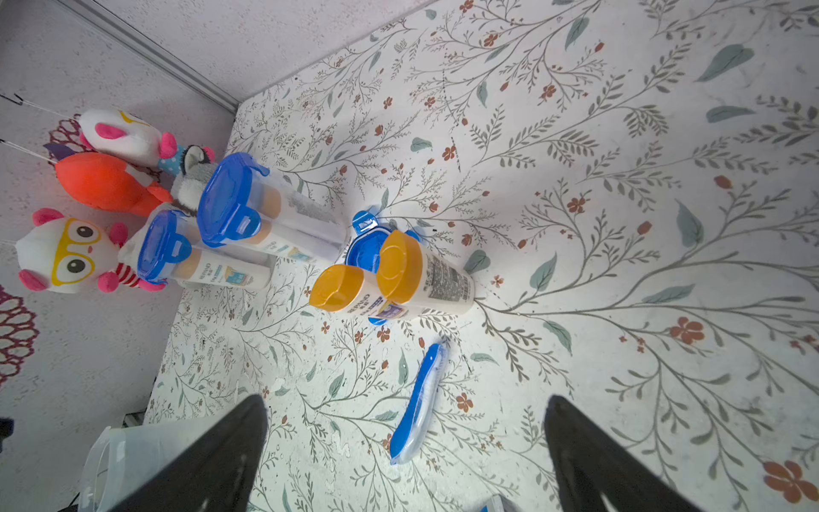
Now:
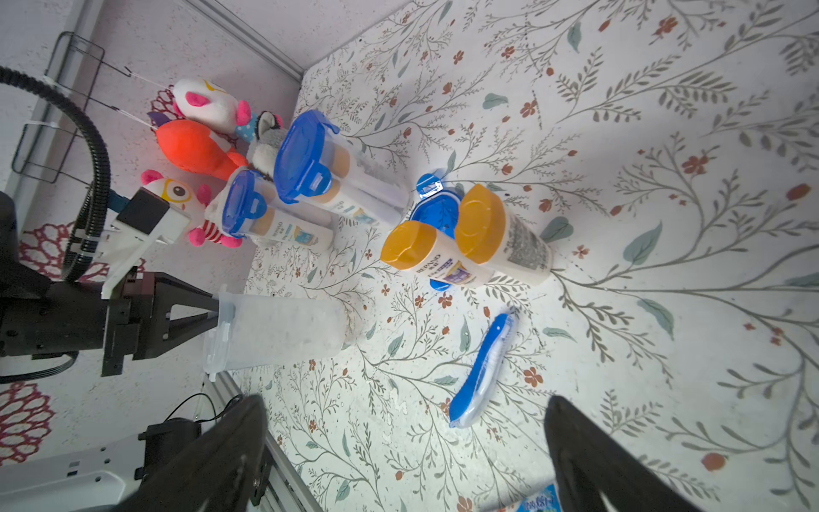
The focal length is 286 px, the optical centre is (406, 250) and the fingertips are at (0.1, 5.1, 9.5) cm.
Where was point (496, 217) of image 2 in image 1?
[412, 260]
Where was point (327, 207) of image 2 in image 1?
[258, 247]
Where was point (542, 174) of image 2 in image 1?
[462, 212]
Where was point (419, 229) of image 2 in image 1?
[345, 273]
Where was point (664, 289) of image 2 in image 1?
[562, 312]
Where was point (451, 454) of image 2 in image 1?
[394, 492]
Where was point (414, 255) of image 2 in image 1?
[342, 297]
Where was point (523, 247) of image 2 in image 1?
[443, 283]
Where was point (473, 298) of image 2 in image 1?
[409, 329]
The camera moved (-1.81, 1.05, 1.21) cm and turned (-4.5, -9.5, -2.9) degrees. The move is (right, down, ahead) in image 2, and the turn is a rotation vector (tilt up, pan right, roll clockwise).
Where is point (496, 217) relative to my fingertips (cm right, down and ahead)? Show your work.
In image 1: (412, 260)
Lens distortion: small
With the camera's turn undone = (412, 260) rotated by (4.5, 9.5, 2.9) degrees = (460, 239)
Disparity in x = 460 - 496 = -36 px
Pixels from centre = 460 - 406 = 54 px
Depth = (focal length * move right - pixels from centre * move ahead) / disparity = (286 * (-1.81) - 54 * 1.21) / (-36) = (-517.66 - 65.34) / (-36) = -583 / (-36) = 16.2 cm
Right of the camera = (x - centre x) * depth / focal length = (496 - 406) * 16.2 / 286 = 5.1 cm
Down from the camera = (y - centre y) * depth / focal length = (217 - 250) * 16.2 / 286 = -1.9 cm
Offset = (right, down, depth) - fingertips = (5.1, -1.9, 16.2) - (0.1, 5.1, 9.5) = (5.0, -7.0, 6.7) cm
Between the fingers? no
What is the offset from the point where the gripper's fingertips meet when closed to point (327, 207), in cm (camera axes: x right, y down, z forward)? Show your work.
In image 1: (258, 247)
Lens distortion: small
With the camera's turn undone = (258, 247) rotated by (4.5, 9.5, 2.9) degrees = (314, 220)
Disparity in x = 314 - 327 = -13 px
Pixels from centre = 314 - 406 = -92 px
Depth = (focal length * move right - pixels from centre * move ahead) / disparity = (286 * (-1.81) - (-92) * 1.21) / (-13) = (-517.66 - (-111.32)) / (-13) = -406.34 / (-13) = 31.3 cm
Right of the camera: about -8.6 cm
Down from the camera: about -4.4 cm
Offset = (right, down, depth) - fingertips = (-8.6, -4.4, 31.3) - (0.1, 5.1, 9.5) = (-8.7, -9.5, 21.8) cm
Between the fingers? no
